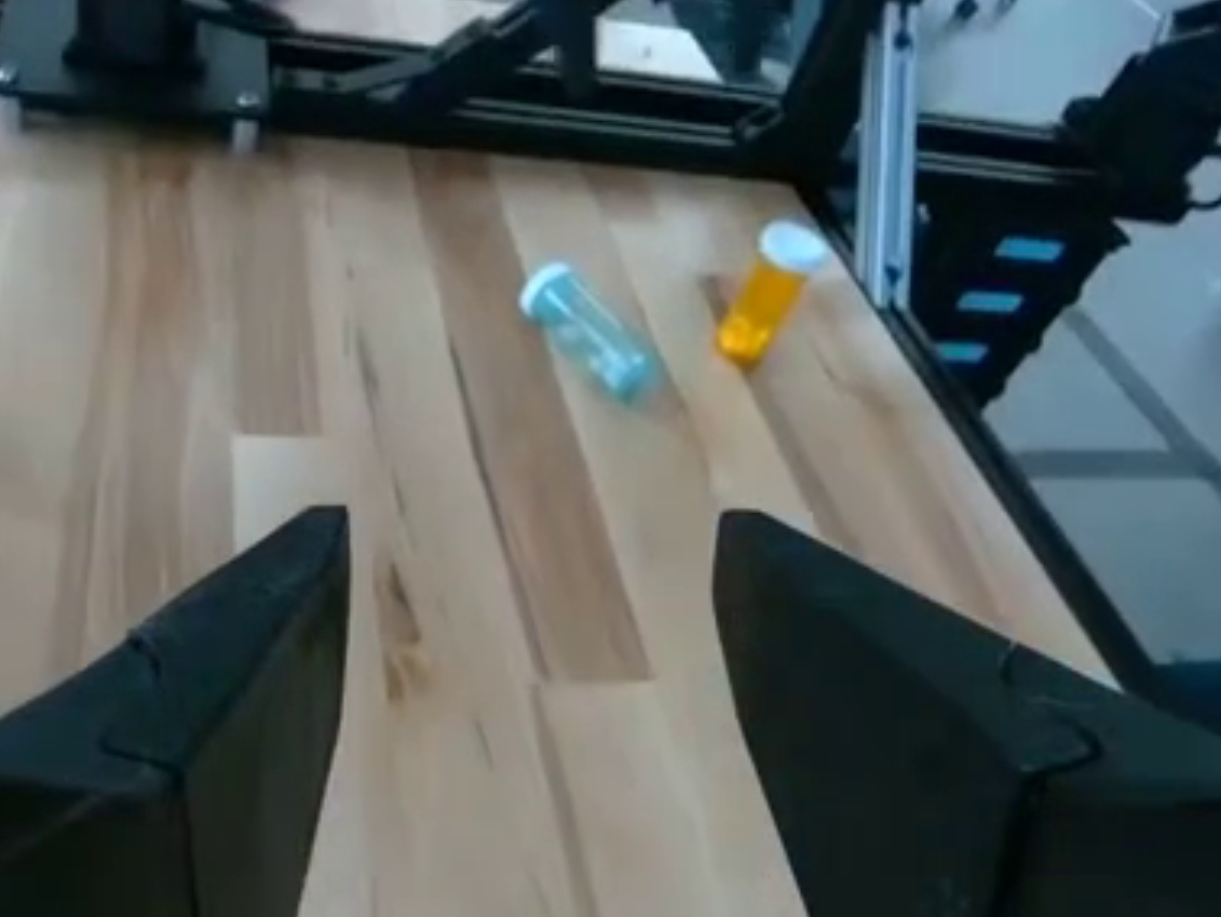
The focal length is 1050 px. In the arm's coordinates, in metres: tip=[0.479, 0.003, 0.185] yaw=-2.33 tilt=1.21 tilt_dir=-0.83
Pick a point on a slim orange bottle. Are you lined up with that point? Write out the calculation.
Slim orange bottle: pixel (791, 257)
Spot straight below the gripper: below the image
Offset right in the image ≈ 0.153 m
Offset up in the image ≈ 0.289 m
Image right, in the arm's axes = (cos(yaw), sin(yaw)) = (cos(-2.33), sin(-2.33)) = (-0.688, -0.725)
Image up, in the arm's axes = (-sin(yaw), cos(yaw)) = (0.725, -0.688)
Move = offset right × image right + offset up × image up = 0.153 × (-0.688, -0.725) + 0.289 × (0.725, -0.688) = (0.104, -0.310) m
Goal = tip + move = (0.479, 0.003) + (0.104, -0.310) = (0.583, -0.307) m
Distance to move = √(0.104² + (-0.310)²) = 0.327 m
Lined up (within 0.02 m)? 0.327 ≥ 0.02, so no
